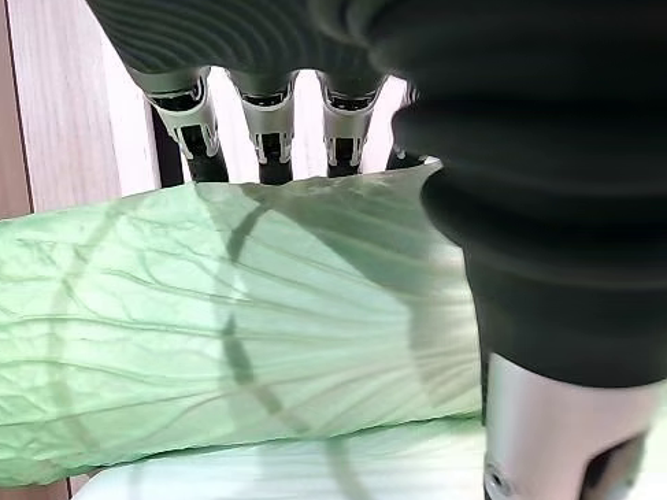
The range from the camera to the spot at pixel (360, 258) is 12.4 centimeters.
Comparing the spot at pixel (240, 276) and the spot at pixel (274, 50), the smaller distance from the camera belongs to the spot at pixel (274, 50).
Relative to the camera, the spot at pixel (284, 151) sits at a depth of 15.9 centimeters.
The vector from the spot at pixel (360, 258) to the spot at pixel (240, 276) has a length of 3.5 centimeters.
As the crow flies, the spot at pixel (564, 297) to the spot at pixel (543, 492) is 4.0 centimeters.
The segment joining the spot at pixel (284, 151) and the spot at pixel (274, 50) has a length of 7.8 centimeters.
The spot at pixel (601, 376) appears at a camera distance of 6.3 centimeters.
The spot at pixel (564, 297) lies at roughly 6.0 centimeters from the camera.
